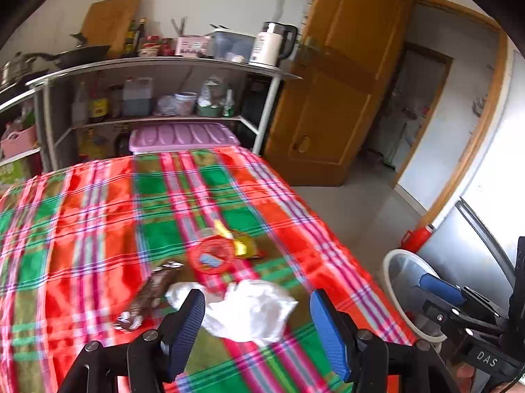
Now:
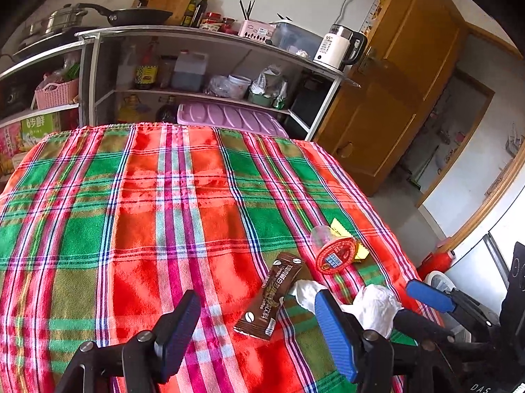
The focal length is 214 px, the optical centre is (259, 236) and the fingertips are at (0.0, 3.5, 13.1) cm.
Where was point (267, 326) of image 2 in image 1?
[132, 323]
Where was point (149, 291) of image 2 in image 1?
[65, 299]
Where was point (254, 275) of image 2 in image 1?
[139, 281]
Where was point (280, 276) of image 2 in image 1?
[155, 281]
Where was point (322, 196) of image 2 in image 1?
[230, 197]
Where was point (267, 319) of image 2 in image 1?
[134, 317]
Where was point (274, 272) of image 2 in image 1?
[151, 277]
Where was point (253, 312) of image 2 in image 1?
[129, 312]
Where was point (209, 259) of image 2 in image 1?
[106, 272]
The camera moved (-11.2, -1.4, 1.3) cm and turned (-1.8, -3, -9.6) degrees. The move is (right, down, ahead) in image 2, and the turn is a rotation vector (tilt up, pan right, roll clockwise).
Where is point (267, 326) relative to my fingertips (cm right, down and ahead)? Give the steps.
In image 1: (132, 323)
Lens distortion: too large to triangulate
Estimated depth ≈ 14.0 cm
Right of the camera ≈ 0.5 cm
Down from the camera ≈ 6.3 cm
From the fingertips = (right, down, depth) - fingertips = (0.5, 6.3, 14.0) - (0.0, 3.5, 13.1) = (0.5, 2.8, 0.9) cm
Would closing now pinch that exact spot? no
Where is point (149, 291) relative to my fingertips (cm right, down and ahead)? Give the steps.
In image 1: (65, 299)
Lens distortion: too large to triangulate
Estimated depth ≈ 13.7 cm
Right of the camera ≈ -8.0 cm
Down from the camera ≈ 4.0 cm
From the fingertips = (right, down, depth) - fingertips = (-8.0, 4.0, 13.7) - (0.0, 3.5, 13.1) = (-8.0, 0.5, 0.6) cm
Would closing now pinch that exact spot? no
